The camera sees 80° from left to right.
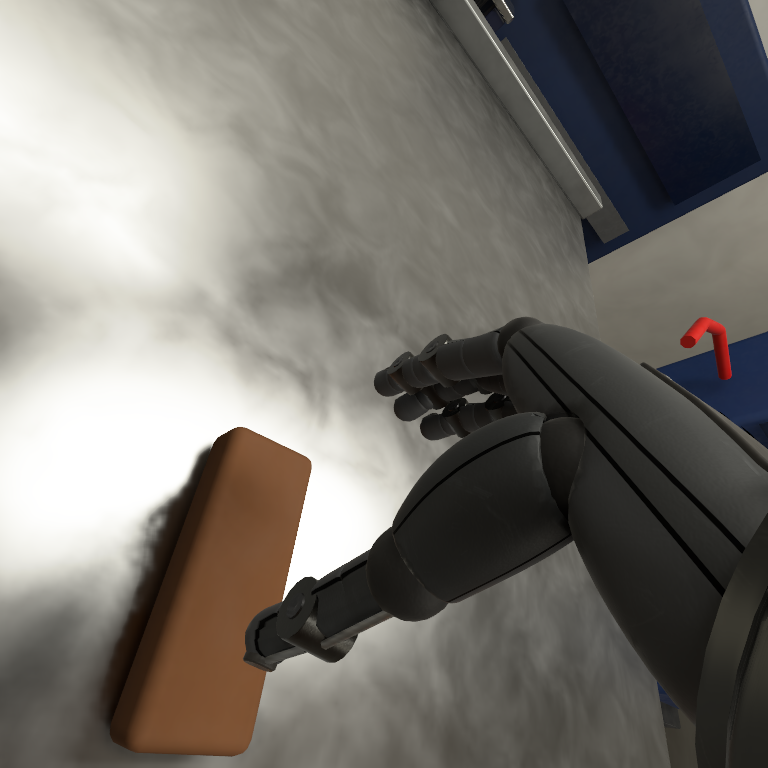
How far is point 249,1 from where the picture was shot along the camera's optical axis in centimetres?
40.8

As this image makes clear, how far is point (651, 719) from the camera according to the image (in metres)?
0.48

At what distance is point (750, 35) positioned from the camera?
2.01 m

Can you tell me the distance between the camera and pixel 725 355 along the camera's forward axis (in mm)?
2239

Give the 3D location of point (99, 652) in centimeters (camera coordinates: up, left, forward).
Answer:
(-10.5, 11.2, 18.0)

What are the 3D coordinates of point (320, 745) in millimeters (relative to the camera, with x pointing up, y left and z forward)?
(-180, 32, 228)

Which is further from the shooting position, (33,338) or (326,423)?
(326,423)

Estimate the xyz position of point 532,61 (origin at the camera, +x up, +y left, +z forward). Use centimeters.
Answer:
(155.8, -71.7, 221.5)

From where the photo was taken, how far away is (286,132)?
380mm

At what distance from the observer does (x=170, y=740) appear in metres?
0.16

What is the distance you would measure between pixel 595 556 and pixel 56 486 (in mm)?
206

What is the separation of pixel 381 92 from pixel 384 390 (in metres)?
0.49

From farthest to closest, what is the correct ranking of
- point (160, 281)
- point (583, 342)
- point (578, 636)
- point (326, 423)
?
point (578, 636)
point (326, 423)
point (160, 281)
point (583, 342)

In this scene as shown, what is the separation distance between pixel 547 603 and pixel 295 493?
0.987 feet

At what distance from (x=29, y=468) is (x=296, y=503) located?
0.11 meters

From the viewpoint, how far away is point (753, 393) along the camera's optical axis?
2253 millimetres

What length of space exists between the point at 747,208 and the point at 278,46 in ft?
11.49

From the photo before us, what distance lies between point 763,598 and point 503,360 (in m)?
0.07

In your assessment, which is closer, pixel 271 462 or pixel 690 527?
pixel 690 527

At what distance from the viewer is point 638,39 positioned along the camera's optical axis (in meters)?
2.04

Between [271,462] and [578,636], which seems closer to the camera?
[271,462]

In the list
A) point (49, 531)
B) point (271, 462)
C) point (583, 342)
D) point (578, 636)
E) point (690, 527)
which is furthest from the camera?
point (578, 636)

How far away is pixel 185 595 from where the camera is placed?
0.601ft
